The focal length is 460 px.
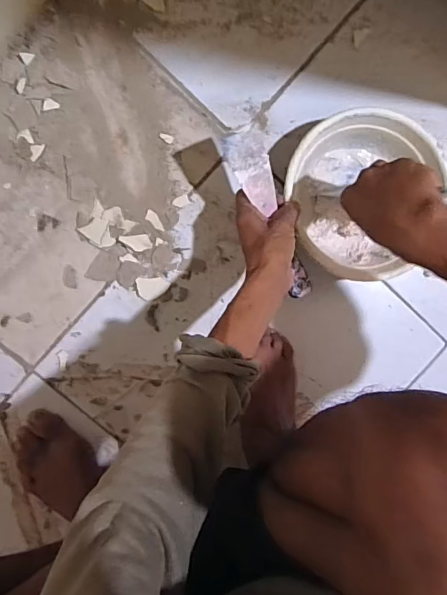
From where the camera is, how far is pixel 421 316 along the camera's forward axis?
635mm

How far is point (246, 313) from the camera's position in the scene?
43.4 centimetres

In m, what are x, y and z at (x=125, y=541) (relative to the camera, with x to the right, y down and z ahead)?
(-0.064, 0.160, 0.300)

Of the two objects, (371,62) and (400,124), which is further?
(371,62)

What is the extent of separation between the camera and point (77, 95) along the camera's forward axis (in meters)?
0.561

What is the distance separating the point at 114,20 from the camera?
1.821 feet

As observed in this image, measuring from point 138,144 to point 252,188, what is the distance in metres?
0.170

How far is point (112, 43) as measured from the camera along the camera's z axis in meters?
0.559

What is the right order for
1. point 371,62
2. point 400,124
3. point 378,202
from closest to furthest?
1. point 378,202
2. point 400,124
3. point 371,62

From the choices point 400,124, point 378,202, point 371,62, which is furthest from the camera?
point 371,62

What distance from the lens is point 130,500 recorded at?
32.1 centimetres

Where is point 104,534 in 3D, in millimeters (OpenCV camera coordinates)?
(-81, 162, 312)

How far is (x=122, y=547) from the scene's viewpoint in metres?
0.296

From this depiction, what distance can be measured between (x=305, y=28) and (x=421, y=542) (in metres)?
0.589

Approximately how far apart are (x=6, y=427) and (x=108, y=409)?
0.135m

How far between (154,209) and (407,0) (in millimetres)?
421

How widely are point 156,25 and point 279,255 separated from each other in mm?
335

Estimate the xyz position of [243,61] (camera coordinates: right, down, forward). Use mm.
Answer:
(25, -298, 577)

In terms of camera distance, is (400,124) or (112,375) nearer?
(400,124)

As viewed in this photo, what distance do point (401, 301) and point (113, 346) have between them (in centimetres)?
39.4

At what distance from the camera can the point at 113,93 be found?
22.26 inches

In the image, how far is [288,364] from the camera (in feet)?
1.966

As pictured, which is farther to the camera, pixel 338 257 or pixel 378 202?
pixel 338 257
